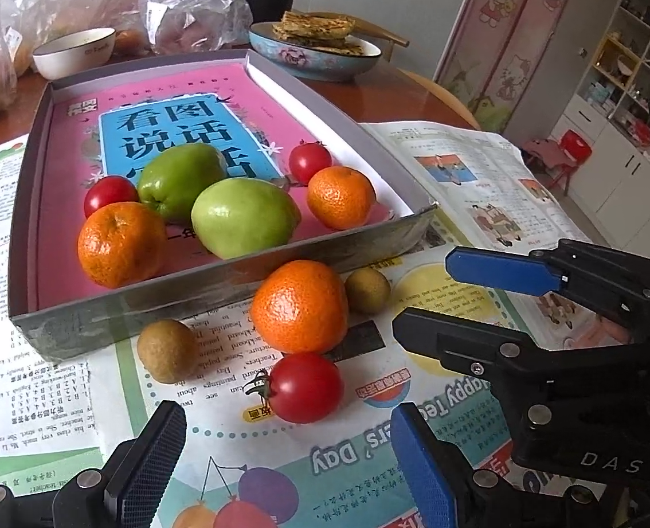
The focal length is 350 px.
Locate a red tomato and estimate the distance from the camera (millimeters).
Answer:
[305, 387], 128 millimeters

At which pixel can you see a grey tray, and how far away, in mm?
[207, 288], 145 mm

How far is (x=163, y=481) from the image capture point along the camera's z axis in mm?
79

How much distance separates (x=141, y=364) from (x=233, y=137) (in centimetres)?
18.7

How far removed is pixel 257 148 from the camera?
253 millimetres

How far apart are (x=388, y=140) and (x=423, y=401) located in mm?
264

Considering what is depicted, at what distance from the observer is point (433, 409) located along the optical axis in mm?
158

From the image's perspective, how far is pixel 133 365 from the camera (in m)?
0.14

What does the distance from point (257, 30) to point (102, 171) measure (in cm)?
35.0

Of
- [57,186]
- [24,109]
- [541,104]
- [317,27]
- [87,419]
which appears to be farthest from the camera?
[541,104]

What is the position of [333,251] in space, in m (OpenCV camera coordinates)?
(0.004, -0.006, 0.173)

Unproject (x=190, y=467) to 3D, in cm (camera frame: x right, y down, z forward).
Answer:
(-5.2, 7.9, 11.5)

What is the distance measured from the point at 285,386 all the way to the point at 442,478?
7.4cm

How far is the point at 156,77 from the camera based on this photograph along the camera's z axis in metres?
0.31

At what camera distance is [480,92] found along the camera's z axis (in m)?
1.75

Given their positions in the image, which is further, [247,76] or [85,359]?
[247,76]

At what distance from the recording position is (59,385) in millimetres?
119

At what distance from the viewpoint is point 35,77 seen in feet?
1.11

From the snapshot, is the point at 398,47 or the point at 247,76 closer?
the point at 247,76
